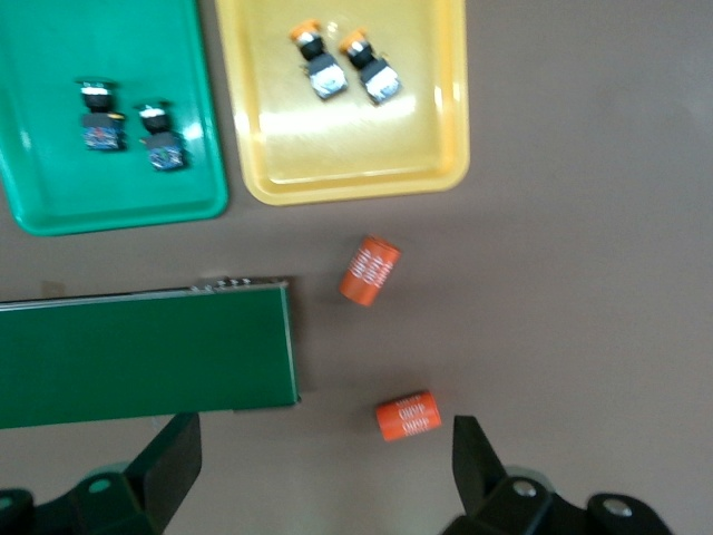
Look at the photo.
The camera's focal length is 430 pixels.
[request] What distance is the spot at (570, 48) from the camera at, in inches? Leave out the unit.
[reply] 19.9
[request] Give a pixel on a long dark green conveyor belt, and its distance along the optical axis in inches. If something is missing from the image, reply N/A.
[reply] (145, 357), 19.8 inches
